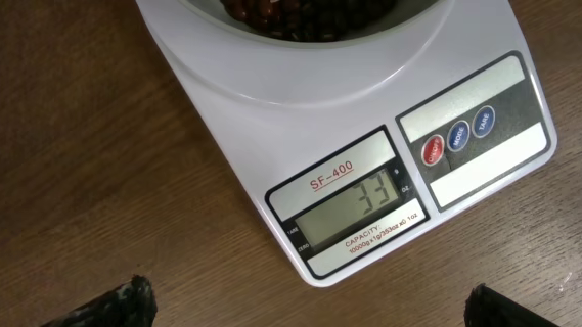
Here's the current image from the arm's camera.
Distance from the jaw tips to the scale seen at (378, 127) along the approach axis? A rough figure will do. 9 cm
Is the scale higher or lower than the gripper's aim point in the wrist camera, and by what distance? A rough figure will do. Up 3 cm
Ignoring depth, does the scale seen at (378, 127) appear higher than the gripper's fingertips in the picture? Yes
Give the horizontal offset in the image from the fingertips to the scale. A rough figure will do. Right 3 cm
